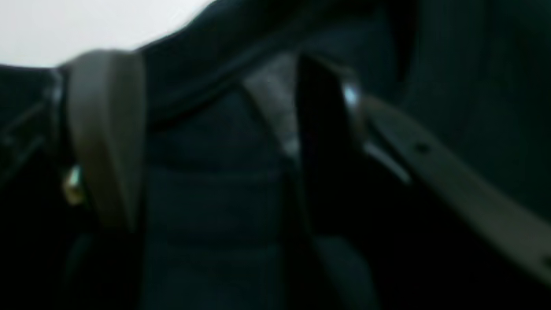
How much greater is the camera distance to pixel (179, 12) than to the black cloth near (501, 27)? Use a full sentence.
Relative to the camera, pixel (179, 12) is deeper than the black cloth near (501, 27) by 4.1 cm.
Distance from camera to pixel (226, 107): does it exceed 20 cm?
no
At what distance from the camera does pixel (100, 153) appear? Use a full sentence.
The distance from the camera to pixel (100, 153) is 8.1 cm.
